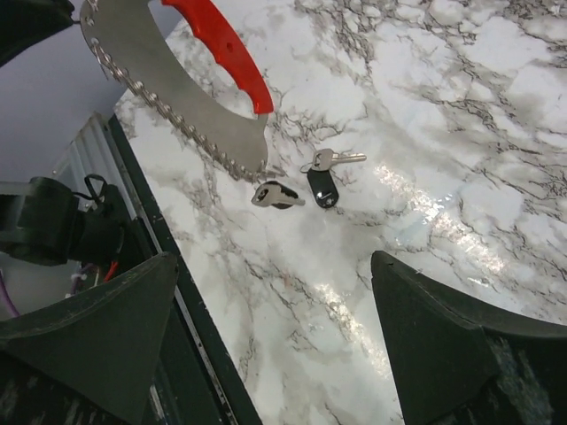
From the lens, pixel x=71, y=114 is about 0.609 m away.
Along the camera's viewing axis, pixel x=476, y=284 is 0.242 m out.
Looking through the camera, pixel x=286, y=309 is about 0.315 m away.
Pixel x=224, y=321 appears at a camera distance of 0.348 m.
